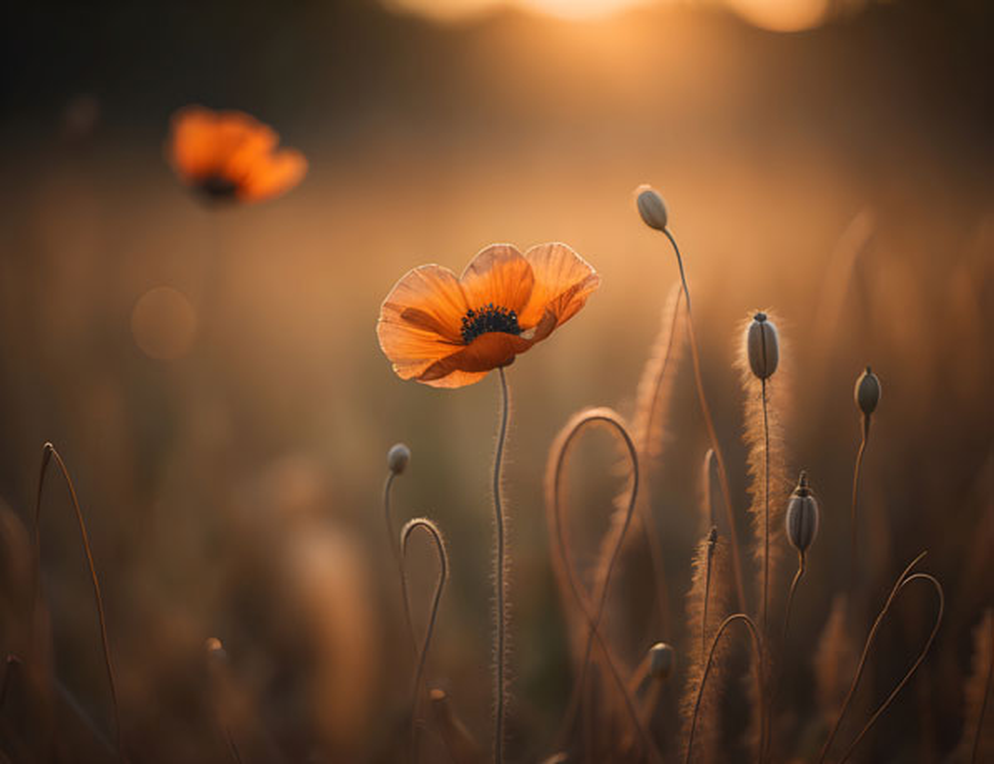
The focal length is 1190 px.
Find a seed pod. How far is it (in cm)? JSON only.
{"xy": [802, 515], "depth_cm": 28.8}
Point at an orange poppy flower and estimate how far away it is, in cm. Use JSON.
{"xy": [481, 311], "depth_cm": 35.2}
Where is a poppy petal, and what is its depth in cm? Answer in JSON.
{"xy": [477, 356], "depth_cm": 31.2}
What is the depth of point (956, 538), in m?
0.449
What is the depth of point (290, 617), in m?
0.452
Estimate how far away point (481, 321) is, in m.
0.355
